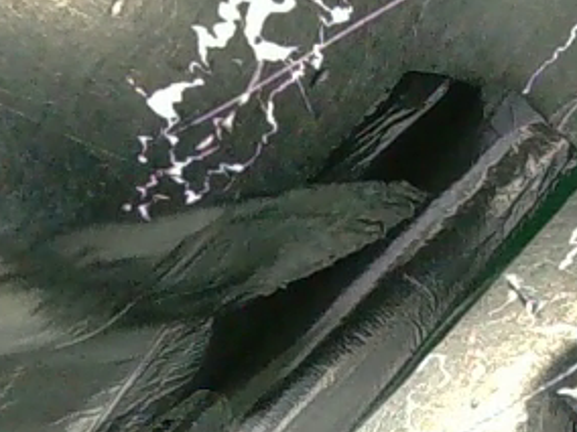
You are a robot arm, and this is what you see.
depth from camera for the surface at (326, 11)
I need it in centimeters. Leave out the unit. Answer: 16.0
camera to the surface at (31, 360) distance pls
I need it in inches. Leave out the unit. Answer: 6.9
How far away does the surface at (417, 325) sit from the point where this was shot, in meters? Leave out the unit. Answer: 0.151
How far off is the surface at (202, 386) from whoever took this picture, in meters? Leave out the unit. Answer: 0.165
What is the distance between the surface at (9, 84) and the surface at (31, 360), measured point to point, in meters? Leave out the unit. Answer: 0.056
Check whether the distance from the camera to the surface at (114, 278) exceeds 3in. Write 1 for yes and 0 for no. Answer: 1
